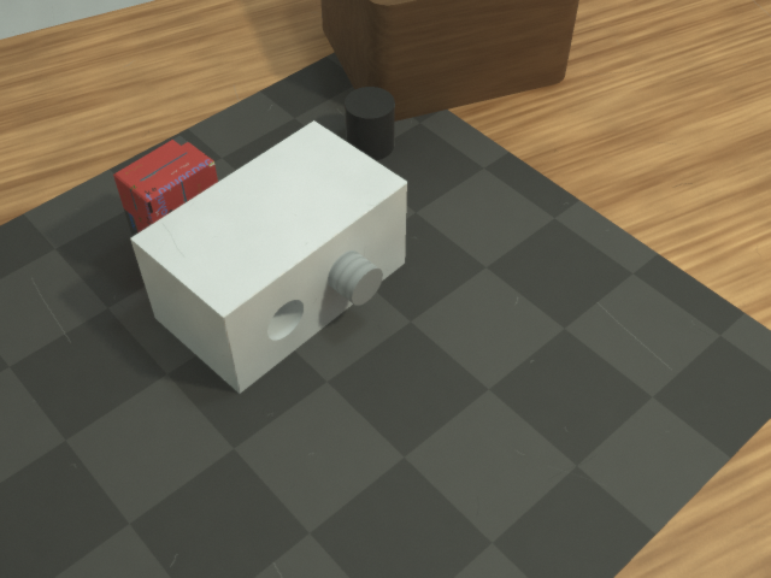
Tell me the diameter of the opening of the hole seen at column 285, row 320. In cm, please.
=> About 2.2 centimetres
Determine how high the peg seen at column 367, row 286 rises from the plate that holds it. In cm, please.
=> About 1.6 centimetres
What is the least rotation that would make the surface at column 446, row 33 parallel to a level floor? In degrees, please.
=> About 90 deg
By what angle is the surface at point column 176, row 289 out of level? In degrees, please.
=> About 90 deg
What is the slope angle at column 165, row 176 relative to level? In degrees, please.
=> About 0 deg
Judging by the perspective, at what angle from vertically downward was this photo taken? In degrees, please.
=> About 40 deg
